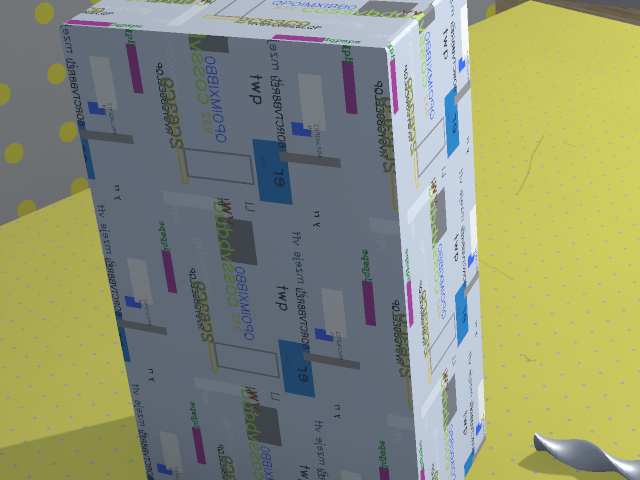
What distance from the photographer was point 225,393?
408mm

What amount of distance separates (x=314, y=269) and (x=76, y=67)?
3.39 inches

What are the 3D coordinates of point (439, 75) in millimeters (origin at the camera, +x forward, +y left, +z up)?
(364, -32, 44)

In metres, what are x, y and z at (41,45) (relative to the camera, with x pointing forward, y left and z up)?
(0.657, 0.136, 0.095)

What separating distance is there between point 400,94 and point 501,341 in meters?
0.184

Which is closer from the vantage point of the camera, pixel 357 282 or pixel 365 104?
pixel 365 104

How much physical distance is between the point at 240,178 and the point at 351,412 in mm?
77

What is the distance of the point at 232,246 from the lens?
1.244 feet

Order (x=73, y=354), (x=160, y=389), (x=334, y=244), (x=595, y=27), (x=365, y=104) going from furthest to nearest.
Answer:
(x=595, y=27)
(x=73, y=354)
(x=160, y=389)
(x=334, y=244)
(x=365, y=104)

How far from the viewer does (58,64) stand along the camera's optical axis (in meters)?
0.666

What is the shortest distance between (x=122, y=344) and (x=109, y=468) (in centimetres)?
6.1

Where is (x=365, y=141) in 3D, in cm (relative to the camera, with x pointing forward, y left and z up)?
(34.3, -1.2, 2.5)

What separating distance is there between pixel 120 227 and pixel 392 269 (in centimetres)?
8.6

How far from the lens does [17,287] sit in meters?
0.573

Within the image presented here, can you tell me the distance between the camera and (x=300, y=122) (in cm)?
34.9

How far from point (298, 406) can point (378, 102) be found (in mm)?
106

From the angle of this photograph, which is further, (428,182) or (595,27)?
(595,27)

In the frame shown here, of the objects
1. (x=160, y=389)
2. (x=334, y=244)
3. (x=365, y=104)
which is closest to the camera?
(x=365, y=104)

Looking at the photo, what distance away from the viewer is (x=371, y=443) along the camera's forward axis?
393 mm

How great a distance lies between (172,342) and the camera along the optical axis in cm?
40.7

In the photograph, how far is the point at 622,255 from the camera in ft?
1.800

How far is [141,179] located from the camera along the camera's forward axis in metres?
0.382
